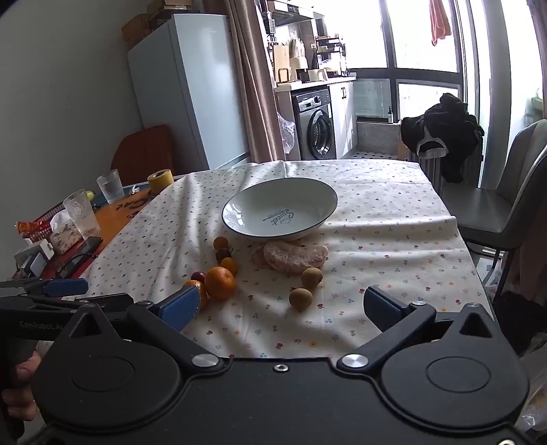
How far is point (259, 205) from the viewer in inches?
19.83

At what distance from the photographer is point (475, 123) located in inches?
35.90

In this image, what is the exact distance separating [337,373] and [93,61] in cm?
167.6

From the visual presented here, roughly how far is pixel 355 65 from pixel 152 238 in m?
2.931

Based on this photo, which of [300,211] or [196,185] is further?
[196,185]

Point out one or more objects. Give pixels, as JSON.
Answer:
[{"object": "grey chair", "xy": [506, 205]}]

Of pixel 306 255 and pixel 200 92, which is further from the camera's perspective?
pixel 200 92

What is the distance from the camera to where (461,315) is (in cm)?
6.9

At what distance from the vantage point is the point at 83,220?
20.30 inches

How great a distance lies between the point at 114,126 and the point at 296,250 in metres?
1.441

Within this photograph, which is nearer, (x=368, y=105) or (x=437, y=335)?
(x=437, y=335)

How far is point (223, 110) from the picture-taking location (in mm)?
1221

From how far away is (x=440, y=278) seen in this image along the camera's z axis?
11.21 inches

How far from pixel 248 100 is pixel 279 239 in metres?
1.199

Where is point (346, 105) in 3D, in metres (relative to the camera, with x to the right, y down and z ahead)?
(0.688, -1.257, 2.410)

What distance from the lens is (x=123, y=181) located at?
48.50 inches

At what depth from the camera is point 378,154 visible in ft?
8.657

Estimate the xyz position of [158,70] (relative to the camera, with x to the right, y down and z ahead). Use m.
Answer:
(-0.628, -0.798, 1.025)
